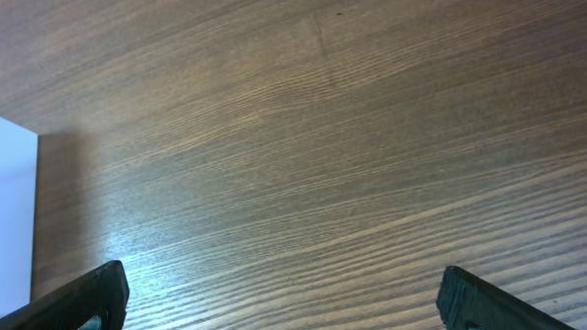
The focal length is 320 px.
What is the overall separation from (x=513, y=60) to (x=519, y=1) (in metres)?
0.06

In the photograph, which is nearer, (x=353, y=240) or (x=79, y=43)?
(x=353, y=240)

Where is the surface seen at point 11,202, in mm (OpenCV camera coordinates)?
(-264, 35, 294)

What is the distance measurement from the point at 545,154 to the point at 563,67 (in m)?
0.08

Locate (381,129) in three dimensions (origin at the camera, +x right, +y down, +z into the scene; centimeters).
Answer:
(7.3, -2.9, 26.7)

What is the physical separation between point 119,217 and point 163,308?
0.10 metres

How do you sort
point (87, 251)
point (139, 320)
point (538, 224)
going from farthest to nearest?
point (87, 251) > point (139, 320) > point (538, 224)

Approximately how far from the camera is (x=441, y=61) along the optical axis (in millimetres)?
277

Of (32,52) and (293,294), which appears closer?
(293,294)

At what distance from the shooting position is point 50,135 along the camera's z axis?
0.35 m

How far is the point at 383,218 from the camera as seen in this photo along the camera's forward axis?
0.24m

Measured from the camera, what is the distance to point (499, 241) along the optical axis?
0.22m

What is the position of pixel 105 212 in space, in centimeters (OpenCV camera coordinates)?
(-17.6, 4.5, 29.7)

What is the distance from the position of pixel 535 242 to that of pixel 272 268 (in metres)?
0.18

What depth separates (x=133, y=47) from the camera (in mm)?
369

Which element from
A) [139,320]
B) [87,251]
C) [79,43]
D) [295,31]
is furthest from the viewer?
[79,43]

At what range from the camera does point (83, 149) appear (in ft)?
1.09

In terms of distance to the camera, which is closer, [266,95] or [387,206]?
[387,206]

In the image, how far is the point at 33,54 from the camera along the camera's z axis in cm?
40.8

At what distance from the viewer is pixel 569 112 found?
0.24 meters

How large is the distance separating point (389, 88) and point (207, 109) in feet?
0.57

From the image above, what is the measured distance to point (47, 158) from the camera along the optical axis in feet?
1.11

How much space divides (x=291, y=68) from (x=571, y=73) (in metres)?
0.23
